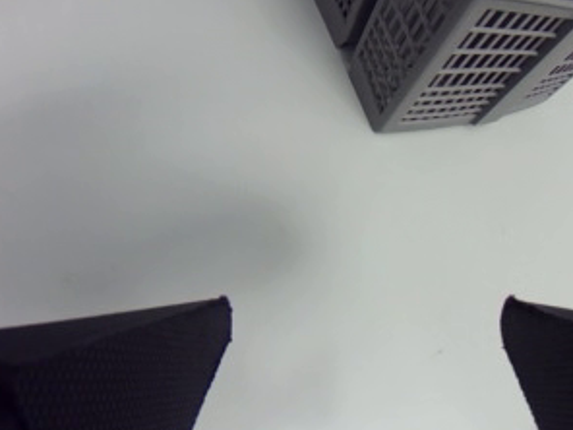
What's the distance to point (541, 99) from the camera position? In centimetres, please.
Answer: About 25.8cm from the camera.
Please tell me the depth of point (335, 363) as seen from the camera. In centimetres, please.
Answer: Point (335, 363) sits about 19.3cm away.
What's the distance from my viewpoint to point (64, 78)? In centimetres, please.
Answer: About 22.1cm from the camera.
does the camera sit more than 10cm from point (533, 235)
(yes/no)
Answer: Yes.
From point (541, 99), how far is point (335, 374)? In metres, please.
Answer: 0.225m
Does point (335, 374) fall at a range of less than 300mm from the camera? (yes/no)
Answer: Yes.
